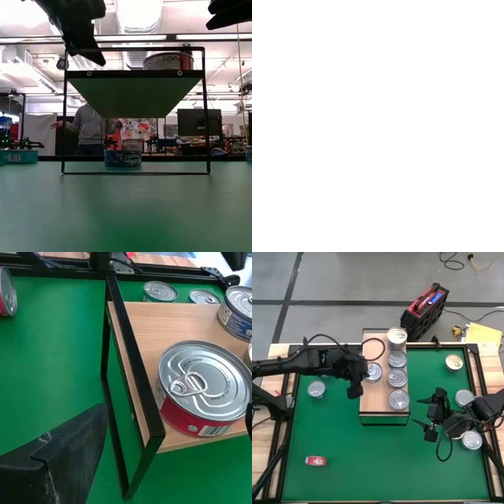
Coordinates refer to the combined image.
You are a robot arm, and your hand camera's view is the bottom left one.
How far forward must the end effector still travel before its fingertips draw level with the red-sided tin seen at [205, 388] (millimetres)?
70 mm
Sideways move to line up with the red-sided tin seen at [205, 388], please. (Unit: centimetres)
2.5 cm to the right
